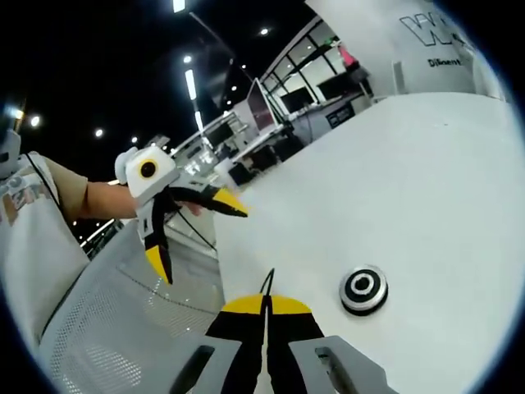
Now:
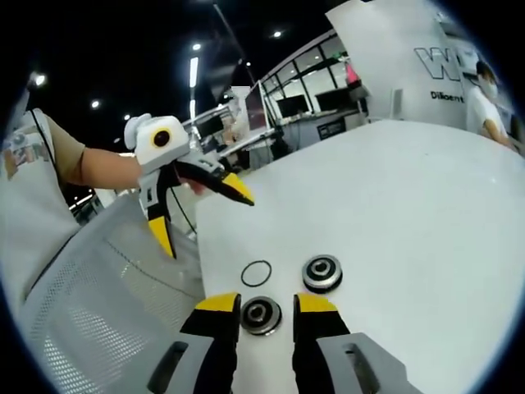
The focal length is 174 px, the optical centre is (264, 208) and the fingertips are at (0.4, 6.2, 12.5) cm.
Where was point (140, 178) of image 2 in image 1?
[137, 209]
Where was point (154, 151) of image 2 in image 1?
[144, 182]
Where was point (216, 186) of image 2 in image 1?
[210, 204]
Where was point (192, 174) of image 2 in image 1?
[186, 196]
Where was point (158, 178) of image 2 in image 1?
[153, 207]
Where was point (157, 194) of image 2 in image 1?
[152, 224]
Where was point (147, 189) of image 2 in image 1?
[143, 219]
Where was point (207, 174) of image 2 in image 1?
[198, 194]
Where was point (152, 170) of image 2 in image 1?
[147, 200]
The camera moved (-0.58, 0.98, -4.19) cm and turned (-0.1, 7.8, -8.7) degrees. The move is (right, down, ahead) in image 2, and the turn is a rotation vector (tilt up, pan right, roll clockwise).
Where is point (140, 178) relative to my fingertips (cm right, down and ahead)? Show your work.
Match in image 1: (137, 209)
Lens distortion: large, but it mostly cancels out here
Without the rotation = (137, 209) rotated by (0.1, -7.8, 8.7) degrees = (98, 185)
Parallax in x = 98 - 140 = -42 px
Pixels from centre = 98 - 264 = -166 px
Depth = (focal length * move right - pixels from centre * move ahead) / parallax = (174 * (-0.58) - (-166) * (-4.19)) / (-42) = (-100.92 - 695.54) / (-42) = -796.46 / (-42) = 19.0 cm
Right of the camera ~ -16.8 cm
Down from the camera ~ -4.0 cm
Offset = (right, down, depth) - fingertips = (-16.8, -4.0, 19.0) - (0.4, 6.2, 12.5) = (-17.2, -10.2, 6.5) cm
Would closing now pinch that exact spot? no
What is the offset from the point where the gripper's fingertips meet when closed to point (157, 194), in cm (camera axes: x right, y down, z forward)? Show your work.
Match in image 1: (152, 224)
Lens distortion: large, but it mostly cancels out here
Without the rotation = (152, 224) rotated by (0.1, -7.8, 8.7) degrees = (114, 205)
Parallax in x = 114 - 157 = -43 px
Pixels from centre = 114 - 264 = -150 px
Depth = (focal length * move right - pixels from centre * move ahead) / parallax = (174 * (-0.58) - (-150) * (-4.19)) / (-43) = (-100.92 - 628.5) / (-43) = -729.42 / (-43) = 17.0 cm
Right of the camera ~ -12.2 cm
Down from the camera ~ -1.5 cm
Offset = (right, down, depth) - fingertips = (-12.2, -1.5, 17.0) - (0.4, 6.2, 12.5) = (-12.6, -7.7, 4.5) cm
Would closing now pinch that exact spot? no
